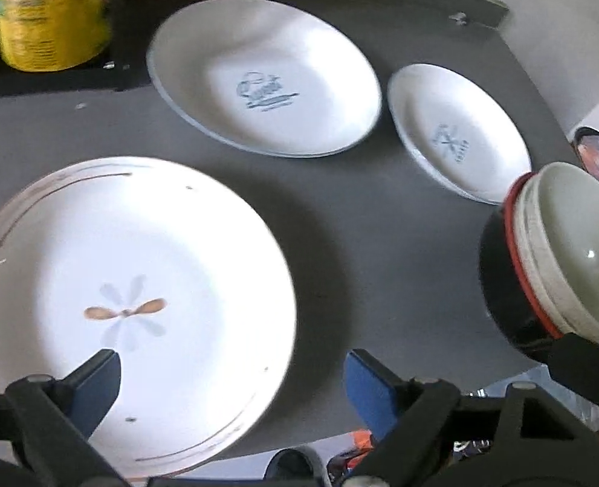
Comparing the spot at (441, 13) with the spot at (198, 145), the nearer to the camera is the spot at (198, 145).
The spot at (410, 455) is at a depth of 7.2 cm.
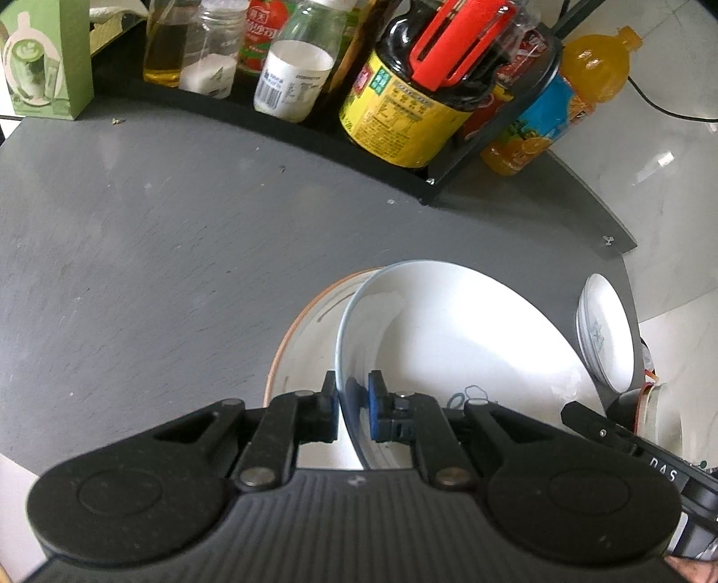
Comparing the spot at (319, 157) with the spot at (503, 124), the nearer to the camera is the spot at (503, 124).
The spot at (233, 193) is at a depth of 22.5 cm.
